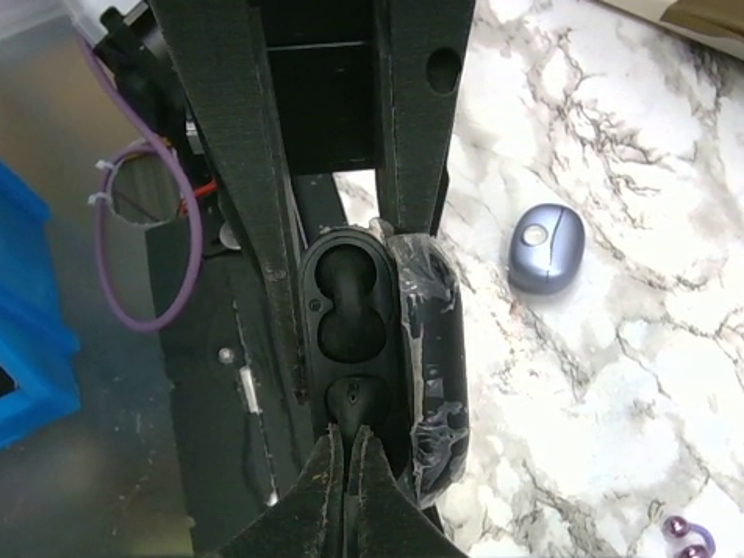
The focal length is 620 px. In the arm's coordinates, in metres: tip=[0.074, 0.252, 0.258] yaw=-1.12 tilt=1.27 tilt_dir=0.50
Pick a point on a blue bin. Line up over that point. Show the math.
Blue bin: pixel (7, 291)
Going straight down, the gripper lands at: (441, 552)
Gap right in the picture ≈ -0.269 m
Gap up in the picture ≈ 0.165 m
Picture right, in the arm's axes = (cos(yaw), sin(yaw)) = (cos(-1.12), sin(-1.12)) = (0.436, -0.900)
Picture up, in the arm's axes = (-sin(yaw), cos(yaw)) = (0.900, 0.436)
Move = gap right * picture right + gap up * picture up = -0.269 * (0.436, -0.900) + 0.165 * (0.900, 0.436) = (0.031, 0.314) m
Target = tip + move = (0.074, 0.252) + (0.031, 0.314) = (0.105, 0.566) m
Distance to move = sqrt(0.031^2 + 0.314^2) = 0.316 m
Already lined up (within 0.02 m)? 0.316 >= 0.02, so no
